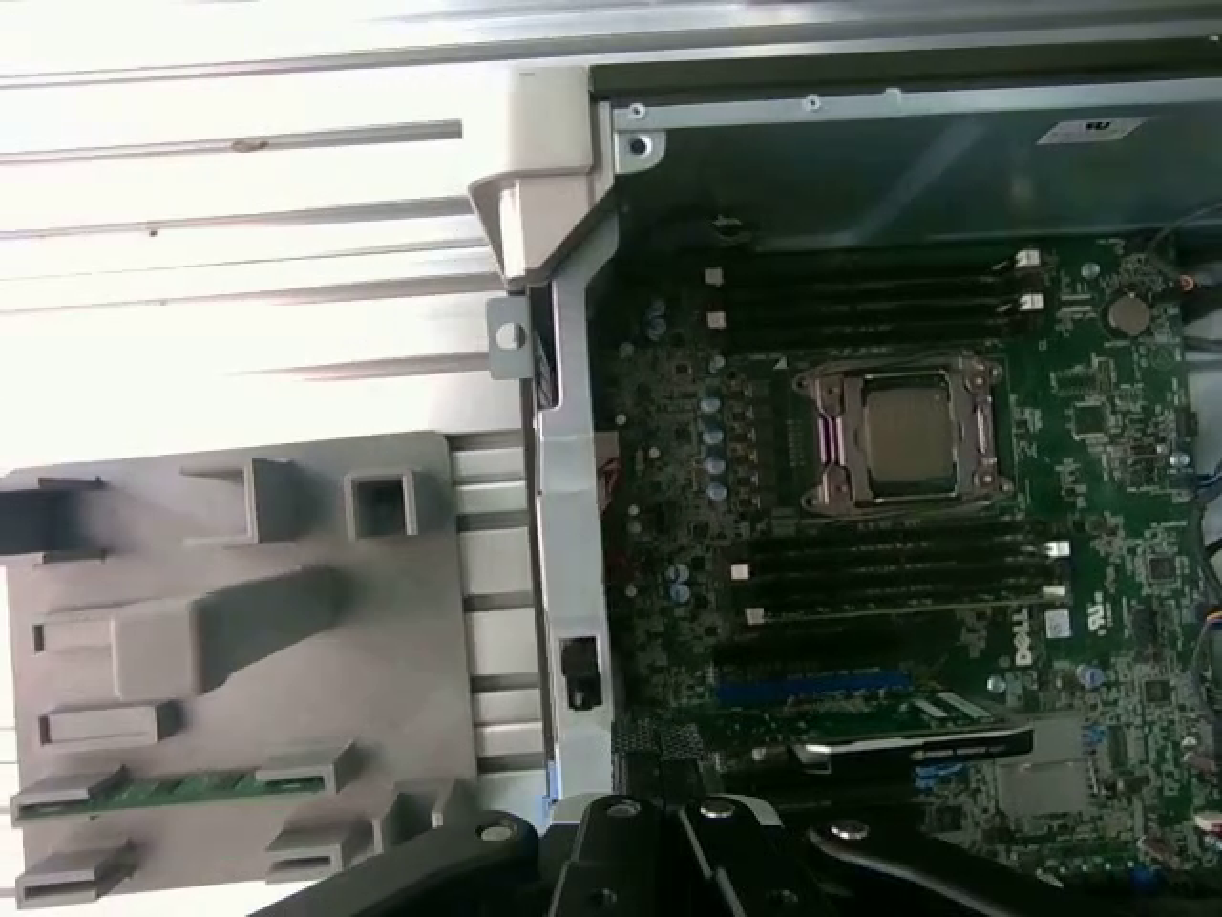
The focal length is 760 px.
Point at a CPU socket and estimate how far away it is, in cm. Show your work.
Position in the image: (905, 425)
Opposite edges: (817, 440), (991, 429)
Apparent size = sqrt((991 - 817)**2 + (440 - 429)**2) = 174 px
Physical size ~ 8.3 cm
Depth = focal length * physical size / apparent size = 760 * 8.3 / 174 = 36.3 cm
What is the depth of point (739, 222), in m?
0.32
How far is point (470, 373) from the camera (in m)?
0.38
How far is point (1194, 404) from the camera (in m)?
0.37
